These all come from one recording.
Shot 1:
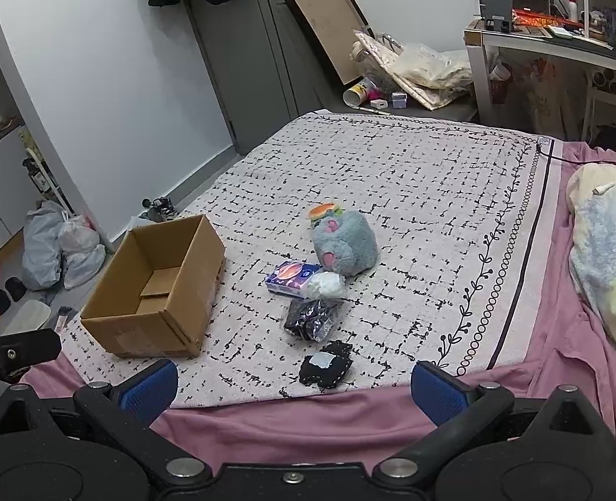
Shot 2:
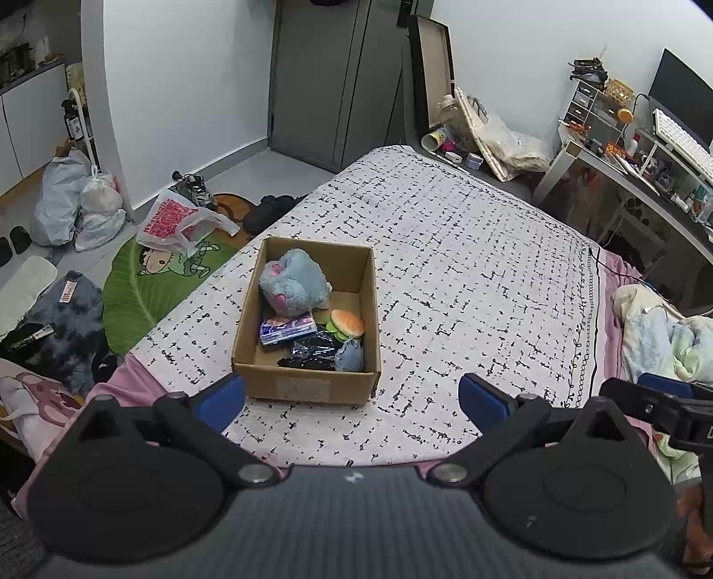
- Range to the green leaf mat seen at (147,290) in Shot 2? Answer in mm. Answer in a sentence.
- From the look of it, the green leaf mat seen at (147,290) in Shot 2 is 960 mm from the camera.
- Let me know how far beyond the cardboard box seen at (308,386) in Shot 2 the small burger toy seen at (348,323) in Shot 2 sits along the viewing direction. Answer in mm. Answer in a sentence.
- Relative to the cardboard box seen at (308,386) in Shot 2, the small burger toy seen at (348,323) in Shot 2 is further back by 77 mm.
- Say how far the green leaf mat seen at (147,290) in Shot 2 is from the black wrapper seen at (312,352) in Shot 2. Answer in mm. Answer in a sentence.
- As the crow flies, the green leaf mat seen at (147,290) in Shot 2 to the black wrapper seen at (312,352) in Shot 2 is 858 mm.
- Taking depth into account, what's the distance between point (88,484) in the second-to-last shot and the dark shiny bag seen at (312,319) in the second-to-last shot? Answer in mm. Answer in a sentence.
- Point (88,484) in the second-to-last shot and the dark shiny bag seen at (312,319) in the second-to-last shot are 360 mm apart.
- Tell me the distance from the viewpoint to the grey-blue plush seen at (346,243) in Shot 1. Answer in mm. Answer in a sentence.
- From the lens, the grey-blue plush seen at (346,243) in Shot 1 is about 441 mm away.
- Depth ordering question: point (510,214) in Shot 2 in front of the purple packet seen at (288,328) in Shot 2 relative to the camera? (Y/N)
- N
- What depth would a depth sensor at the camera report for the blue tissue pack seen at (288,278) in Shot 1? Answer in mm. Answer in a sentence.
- From where the picture was taken, the blue tissue pack seen at (288,278) in Shot 1 is about 473 mm away.
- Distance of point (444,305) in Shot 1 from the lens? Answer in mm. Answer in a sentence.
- The depth at point (444,305) in Shot 1 is 399 mm.
